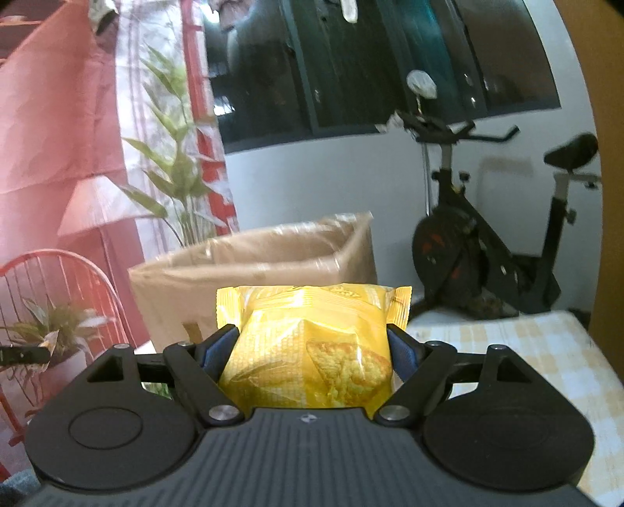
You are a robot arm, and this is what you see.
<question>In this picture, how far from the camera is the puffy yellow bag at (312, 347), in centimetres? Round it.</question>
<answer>About 10 cm from the camera.</answer>
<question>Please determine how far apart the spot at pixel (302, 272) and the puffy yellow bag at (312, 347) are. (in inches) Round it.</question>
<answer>roughly 5 in</answer>
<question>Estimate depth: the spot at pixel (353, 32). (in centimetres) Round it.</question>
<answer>It's about 146 cm away.</answer>
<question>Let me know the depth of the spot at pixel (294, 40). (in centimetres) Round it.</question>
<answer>Somewhere near 129 cm.</answer>
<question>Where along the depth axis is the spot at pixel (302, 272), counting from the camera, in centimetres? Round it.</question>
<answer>Roughly 24 cm.</answer>
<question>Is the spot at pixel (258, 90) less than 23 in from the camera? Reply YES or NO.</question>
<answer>NO</answer>
